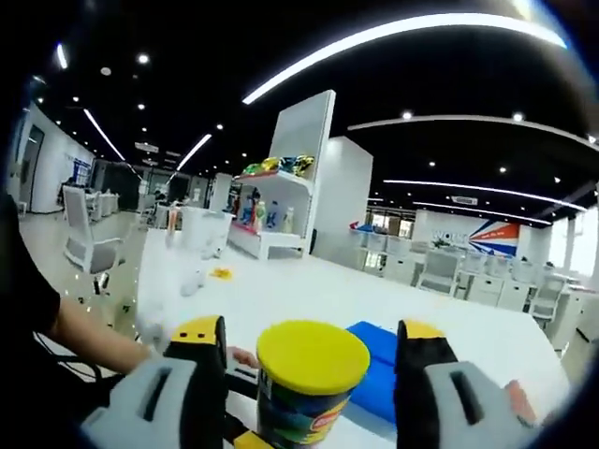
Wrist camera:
Estimate how far from the lens the yellow lid seen at 312,356 is. Give it in metres. A rough figure will do. -> 0.10 m
Is the blue box seen at 379,374 or is the desk seen at 281,299 the farther one from the camera? -> the desk
Could you check which is nearer to the camera, the spot at pixel 180,306 or the spot at pixel 222,271? -> the spot at pixel 180,306
